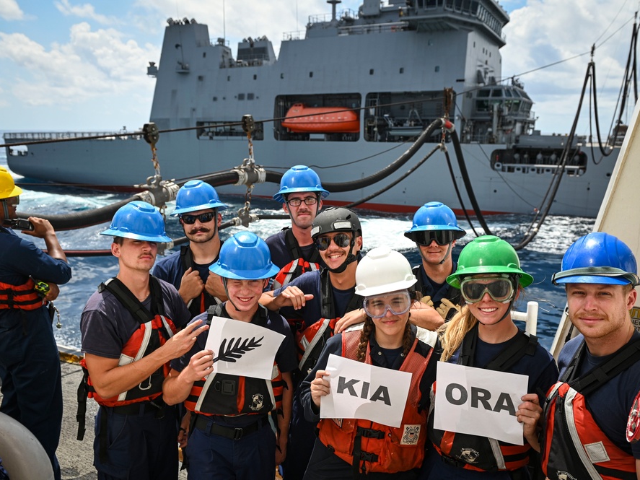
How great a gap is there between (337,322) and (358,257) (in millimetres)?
534

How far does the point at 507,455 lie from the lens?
1912 millimetres

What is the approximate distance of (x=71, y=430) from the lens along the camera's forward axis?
12.1 feet

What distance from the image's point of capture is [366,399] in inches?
81.0

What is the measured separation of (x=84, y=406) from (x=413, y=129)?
810 inches

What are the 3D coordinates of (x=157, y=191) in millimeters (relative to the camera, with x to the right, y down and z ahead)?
(-1680, -501, 4706)

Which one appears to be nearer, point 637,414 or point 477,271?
point 637,414

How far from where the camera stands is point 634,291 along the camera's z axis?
67.7 inches

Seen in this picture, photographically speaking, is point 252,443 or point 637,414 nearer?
point 637,414

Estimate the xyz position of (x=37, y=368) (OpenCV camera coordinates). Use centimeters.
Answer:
(-194, 88, 314)

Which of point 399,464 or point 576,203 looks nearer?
point 399,464

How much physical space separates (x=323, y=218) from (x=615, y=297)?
4.89 feet

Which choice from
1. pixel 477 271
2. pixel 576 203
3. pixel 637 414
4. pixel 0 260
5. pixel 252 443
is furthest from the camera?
pixel 576 203

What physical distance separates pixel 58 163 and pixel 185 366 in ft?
104

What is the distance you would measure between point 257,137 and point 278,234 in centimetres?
2260

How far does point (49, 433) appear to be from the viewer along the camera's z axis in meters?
3.20

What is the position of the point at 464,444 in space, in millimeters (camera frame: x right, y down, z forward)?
(620, 876, 1936)

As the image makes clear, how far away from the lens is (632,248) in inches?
115

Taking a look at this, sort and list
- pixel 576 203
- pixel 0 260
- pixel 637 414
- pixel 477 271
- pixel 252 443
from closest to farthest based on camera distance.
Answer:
pixel 637 414, pixel 477 271, pixel 252 443, pixel 0 260, pixel 576 203

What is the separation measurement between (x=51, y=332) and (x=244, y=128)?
10.5 feet

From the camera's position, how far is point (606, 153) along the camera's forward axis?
18190 mm

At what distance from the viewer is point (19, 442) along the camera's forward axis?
247 cm

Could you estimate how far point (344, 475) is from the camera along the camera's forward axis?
7.06 ft
